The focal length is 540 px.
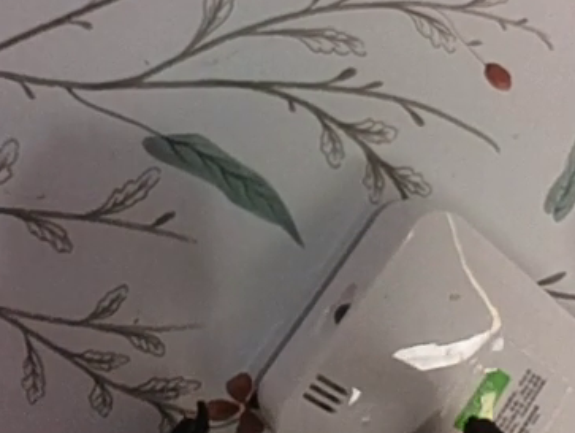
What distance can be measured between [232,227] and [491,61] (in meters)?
0.07

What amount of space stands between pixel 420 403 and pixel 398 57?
69 millimetres

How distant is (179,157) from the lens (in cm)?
9.7

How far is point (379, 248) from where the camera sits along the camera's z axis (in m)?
0.10

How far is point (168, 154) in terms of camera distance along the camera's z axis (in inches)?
3.81

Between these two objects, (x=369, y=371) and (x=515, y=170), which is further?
(x=515, y=170)

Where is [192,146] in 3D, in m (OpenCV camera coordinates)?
(-0.018, -0.013, 0.098)

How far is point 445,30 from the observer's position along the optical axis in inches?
4.25

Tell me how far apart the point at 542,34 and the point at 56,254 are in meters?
0.12

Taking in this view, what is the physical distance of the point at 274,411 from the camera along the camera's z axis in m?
0.09

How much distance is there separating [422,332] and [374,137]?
4.0 cm

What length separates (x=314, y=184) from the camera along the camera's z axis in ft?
0.34

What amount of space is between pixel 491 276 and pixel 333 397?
3.8 cm

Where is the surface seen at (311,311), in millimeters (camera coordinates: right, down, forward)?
(4, 18, 104)

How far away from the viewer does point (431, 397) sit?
9.8 centimetres

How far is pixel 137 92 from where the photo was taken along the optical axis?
3.69 inches

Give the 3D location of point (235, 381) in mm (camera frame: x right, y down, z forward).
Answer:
(-11, 33, 106)

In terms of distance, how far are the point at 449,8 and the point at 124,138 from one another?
0.07m

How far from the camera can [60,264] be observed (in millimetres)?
94
